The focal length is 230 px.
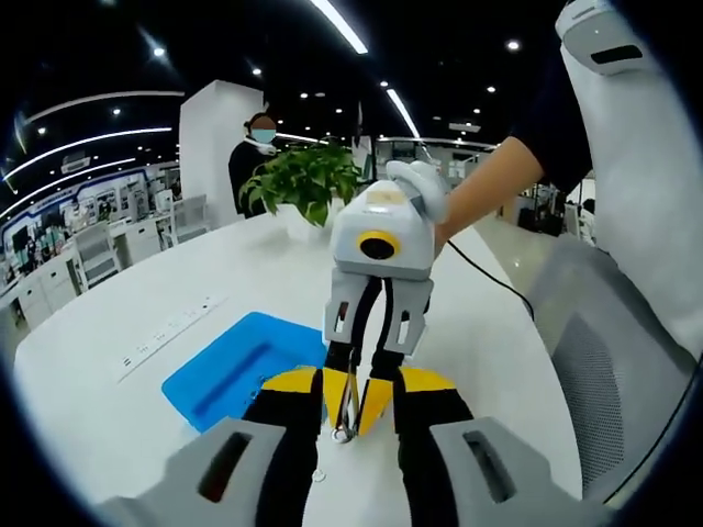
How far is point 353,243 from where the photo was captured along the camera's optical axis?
0.497 ft

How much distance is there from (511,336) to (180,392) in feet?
1.444

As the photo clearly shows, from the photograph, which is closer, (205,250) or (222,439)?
(222,439)

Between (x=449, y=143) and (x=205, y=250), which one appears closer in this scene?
(x=205, y=250)

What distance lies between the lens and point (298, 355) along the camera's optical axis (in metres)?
0.270

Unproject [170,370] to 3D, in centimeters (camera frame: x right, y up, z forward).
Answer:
(-25.5, -14.5, 21.9)

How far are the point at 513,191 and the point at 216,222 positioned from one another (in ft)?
10.516

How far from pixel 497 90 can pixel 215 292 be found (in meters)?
4.857

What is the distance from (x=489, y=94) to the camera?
296.4 cm

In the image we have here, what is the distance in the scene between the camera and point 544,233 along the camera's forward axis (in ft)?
13.646

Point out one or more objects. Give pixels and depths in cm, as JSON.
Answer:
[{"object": "potted plant", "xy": [307, 181], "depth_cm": 62.8}]

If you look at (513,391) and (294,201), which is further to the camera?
(294,201)

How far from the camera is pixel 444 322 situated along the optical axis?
34.0cm

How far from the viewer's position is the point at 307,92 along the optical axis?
11.001 ft

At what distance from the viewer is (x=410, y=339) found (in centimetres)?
16.1

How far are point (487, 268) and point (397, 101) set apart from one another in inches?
180.21

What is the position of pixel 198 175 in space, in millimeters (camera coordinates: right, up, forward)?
(-2189, 1247, 2502)

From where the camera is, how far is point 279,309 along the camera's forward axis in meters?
0.384
